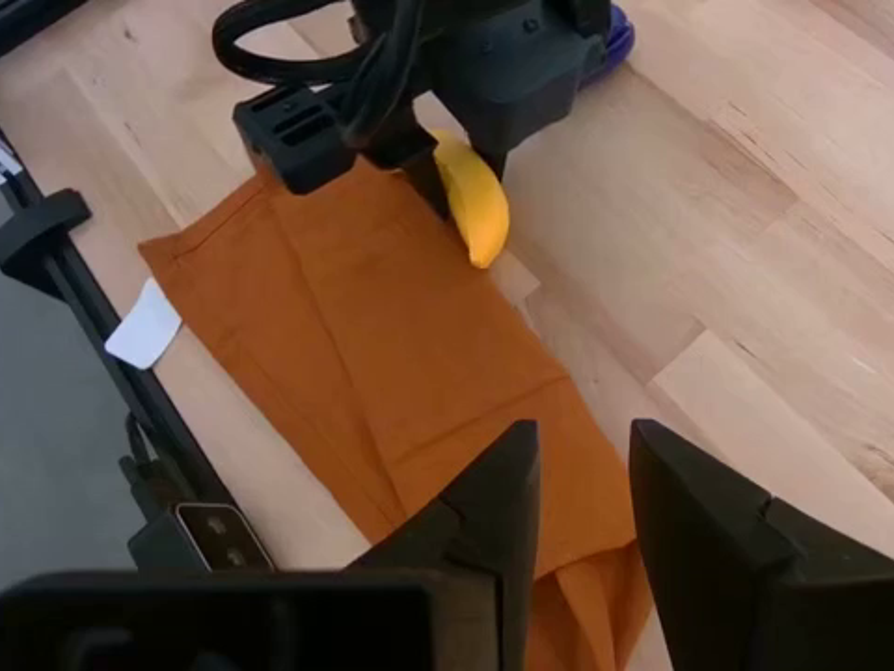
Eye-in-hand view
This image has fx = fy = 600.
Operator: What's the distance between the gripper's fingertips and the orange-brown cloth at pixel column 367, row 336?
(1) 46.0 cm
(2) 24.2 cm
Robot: 2
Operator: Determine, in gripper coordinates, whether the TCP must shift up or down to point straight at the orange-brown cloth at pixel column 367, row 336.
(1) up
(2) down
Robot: 2
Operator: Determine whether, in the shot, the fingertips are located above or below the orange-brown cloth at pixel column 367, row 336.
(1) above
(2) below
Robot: 2
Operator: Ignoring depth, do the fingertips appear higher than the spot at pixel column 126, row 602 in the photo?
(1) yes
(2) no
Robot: 1
